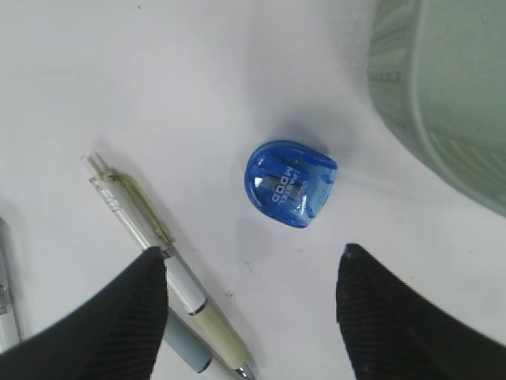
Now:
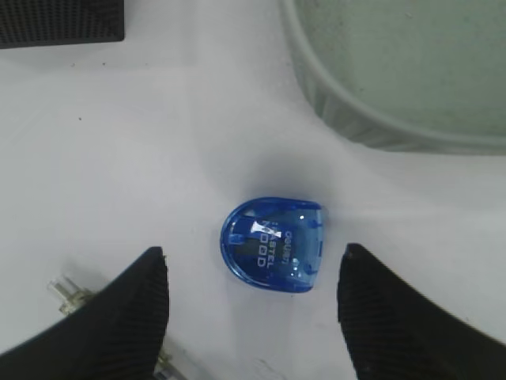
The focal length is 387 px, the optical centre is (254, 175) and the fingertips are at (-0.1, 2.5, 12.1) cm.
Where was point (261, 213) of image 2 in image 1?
[287, 158]
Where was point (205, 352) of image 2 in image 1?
[204, 246]
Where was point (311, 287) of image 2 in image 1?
[306, 226]
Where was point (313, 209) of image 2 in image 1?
[330, 168]
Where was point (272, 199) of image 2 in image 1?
[300, 150]
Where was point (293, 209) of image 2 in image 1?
[316, 164]
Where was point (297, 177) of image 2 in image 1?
[325, 133]
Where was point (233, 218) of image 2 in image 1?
[262, 153]
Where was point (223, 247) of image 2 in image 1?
[247, 176]
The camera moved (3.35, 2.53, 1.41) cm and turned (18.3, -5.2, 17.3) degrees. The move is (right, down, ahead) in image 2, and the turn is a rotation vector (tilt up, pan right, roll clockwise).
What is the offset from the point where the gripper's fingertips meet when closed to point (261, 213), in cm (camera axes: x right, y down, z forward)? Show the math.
In image 1: (287, 158)
Lens distortion: small
Corrected for the turn = (287, 158) rotated by (-18.3, 5.2, -17.3) degrees = (337, 268)
Parallax in x = 337 - 261 = 76 px
Pixels from centre = 337 - 254 = 83 px
Depth = (focal length × move right - pixels from centre × move ahead) / parallax = (387 × 3.35 - 83 × 1.41) / 76 = (1296.45 - 117.03) / 76 = 1179.42 / 76 = 15.5 cm
Right of the camera = (x - centre x) × depth / focal length = (261 - 254) × 15.5 / 387 = 0.3 cm
Down from the camera = (y - centre y) × depth / focal length = (213 - 175) × 15.5 / 387 = 1.5 cm
From the fingertips = (right, down, depth) - fingertips = (0.3, 1.5, 15.5) - (-0.1, 2.5, 12.1) = (0.4, -1.0, 3.4) cm
Between the fingers? no
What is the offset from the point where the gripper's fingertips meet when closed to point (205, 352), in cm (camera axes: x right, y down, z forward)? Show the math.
In image 1: (204, 246)
Lens distortion: small
Corrected for the turn = (204, 246) rotated by (-18.3, 5.2, -17.3) degrees = (281, 392)
Parallax in x = 281 - 205 = 76 px
Pixels from centre = 281 - 254 = 27 px
Depth = (focal length × move right - pixels from centre × move ahead) / parallax = (387 × 3.35 - 27 × 1.41) / 76 = (1296.45 - 38.07) / 76 = 1258.38 / 76 = 16.6 cm
Right of the camera = (x - centre x) × depth / focal length = (205 - 254) × 16.6 / 387 = -2.1 cm
Down from the camera = (y - centre y) × depth / focal length = (352 - 175) × 16.6 / 387 = 7.6 cm
From the fingertips = (right, down, depth) - fingertips = (-2.1, 7.6, 16.6) - (-0.1, 2.5, 12.1) = (-2.0, 5.1, 4.5) cm
Between the fingers? no
